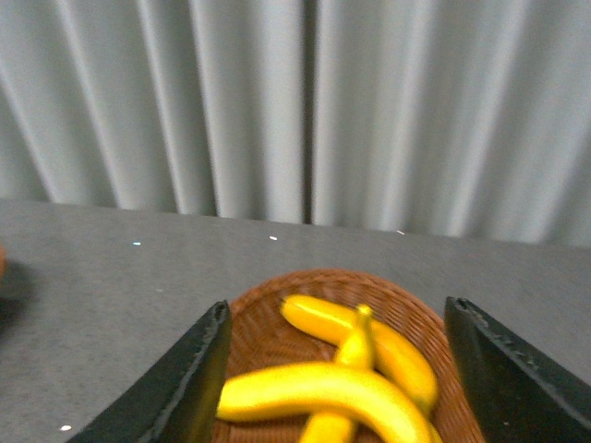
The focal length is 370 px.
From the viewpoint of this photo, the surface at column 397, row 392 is 29 cm away.
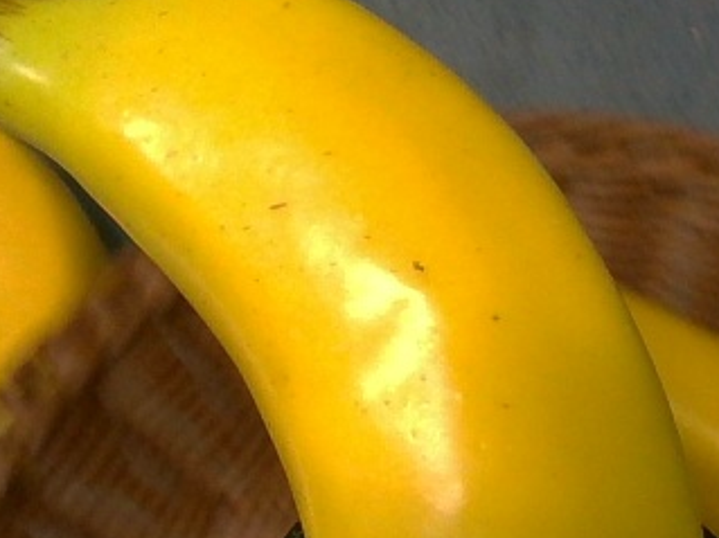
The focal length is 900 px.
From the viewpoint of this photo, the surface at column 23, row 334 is 24 cm away.
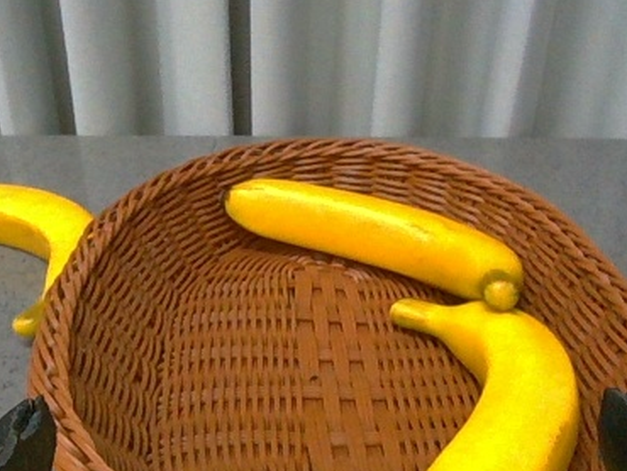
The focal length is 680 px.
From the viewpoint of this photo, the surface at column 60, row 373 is 24 cm away.
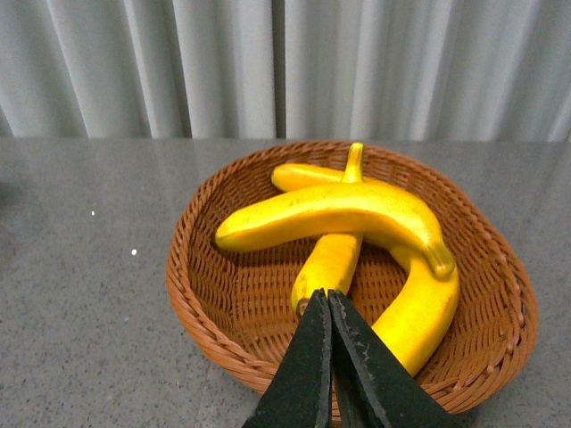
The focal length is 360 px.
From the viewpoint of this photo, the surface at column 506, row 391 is 24 cm away.
